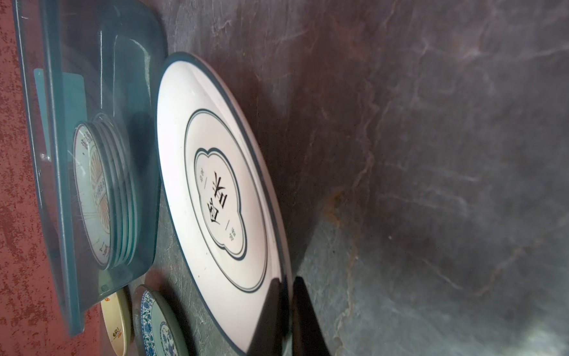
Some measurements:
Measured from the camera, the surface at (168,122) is 6.6 inches away.
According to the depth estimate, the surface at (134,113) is 8.5 inches from the camera.
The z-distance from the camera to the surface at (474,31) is 2.9 inches.
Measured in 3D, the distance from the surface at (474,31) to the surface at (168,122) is 7.2 inches.
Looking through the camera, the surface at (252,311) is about 5.5 inches away.
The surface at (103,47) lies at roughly 7.2 inches from the camera.
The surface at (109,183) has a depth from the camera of 9.0 inches.
